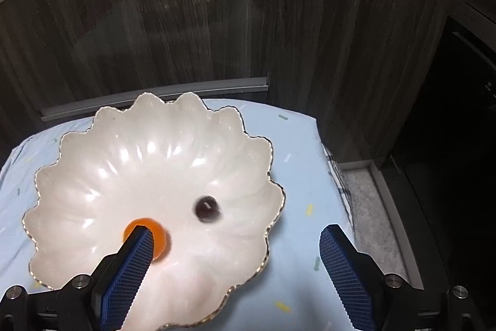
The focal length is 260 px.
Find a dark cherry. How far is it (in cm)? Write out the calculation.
Pixel: (208, 211)
Edge pixels: (200, 197), (214, 221)
Apparent size = √((214 - 200)² + (221 - 197)²) = 28 px
Real size ≈ 3.3 cm
Distance from the camera = focal length · real size / apparent size = 260 · 3.3 / 28 = 30.6 cm
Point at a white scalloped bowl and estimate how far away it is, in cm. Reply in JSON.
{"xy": [147, 159], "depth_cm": 33.6}
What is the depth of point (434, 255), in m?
0.502
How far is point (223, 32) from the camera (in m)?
0.456
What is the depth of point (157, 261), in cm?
25.3
